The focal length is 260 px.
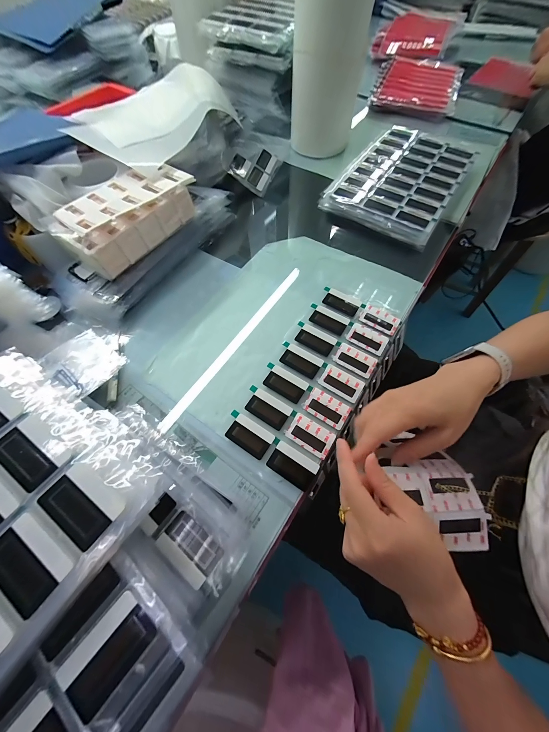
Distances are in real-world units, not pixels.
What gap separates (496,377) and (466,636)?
22.1 cm

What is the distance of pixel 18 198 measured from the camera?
35.6 centimetres

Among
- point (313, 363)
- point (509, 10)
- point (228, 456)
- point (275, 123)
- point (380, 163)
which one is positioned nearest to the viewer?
point (228, 456)

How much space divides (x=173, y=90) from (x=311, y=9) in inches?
15.19

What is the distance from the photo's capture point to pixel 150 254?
399 mm

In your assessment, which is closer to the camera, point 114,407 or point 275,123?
point 114,407

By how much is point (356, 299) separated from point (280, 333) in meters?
0.134

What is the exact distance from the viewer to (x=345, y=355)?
36.3 centimetres

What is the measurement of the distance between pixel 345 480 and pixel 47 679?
231 millimetres

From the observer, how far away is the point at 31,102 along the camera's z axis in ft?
2.112

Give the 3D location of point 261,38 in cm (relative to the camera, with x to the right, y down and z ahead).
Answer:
(-2.3, -60.4, 47.8)

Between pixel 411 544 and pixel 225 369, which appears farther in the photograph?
pixel 225 369

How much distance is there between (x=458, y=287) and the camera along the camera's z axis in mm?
1251

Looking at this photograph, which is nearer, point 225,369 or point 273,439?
point 273,439

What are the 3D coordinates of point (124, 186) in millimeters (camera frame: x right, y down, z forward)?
(-223, -267, 386)

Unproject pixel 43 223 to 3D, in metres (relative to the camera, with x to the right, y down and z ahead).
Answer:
(-0.323, -0.199, 0.363)

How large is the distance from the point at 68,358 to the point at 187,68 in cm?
66.7

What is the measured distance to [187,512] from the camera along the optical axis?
247 mm

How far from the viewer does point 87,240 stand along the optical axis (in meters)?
0.335

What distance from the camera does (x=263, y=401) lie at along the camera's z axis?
0.336 metres

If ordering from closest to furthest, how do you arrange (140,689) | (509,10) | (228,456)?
(140,689)
(228,456)
(509,10)

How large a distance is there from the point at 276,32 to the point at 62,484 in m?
0.793

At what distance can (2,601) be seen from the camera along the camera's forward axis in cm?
16.1
